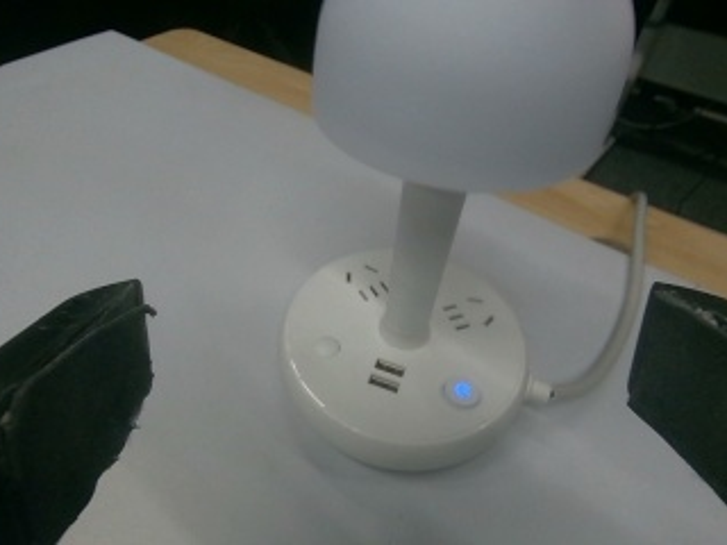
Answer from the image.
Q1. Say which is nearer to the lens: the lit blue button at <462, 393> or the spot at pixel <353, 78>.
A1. The spot at pixel <353, 78>.

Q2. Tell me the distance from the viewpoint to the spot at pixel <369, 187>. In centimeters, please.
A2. Around 36.5 centimeters.

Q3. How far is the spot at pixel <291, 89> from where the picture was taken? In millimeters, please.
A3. Around 498 millimeters.

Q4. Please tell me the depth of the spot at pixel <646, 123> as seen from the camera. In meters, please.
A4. Around 2.036 meters.

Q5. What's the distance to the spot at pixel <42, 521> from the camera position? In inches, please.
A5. Around 2.3 inches.

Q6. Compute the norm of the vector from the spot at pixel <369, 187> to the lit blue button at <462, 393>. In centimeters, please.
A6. Around 19.4 centimeters.

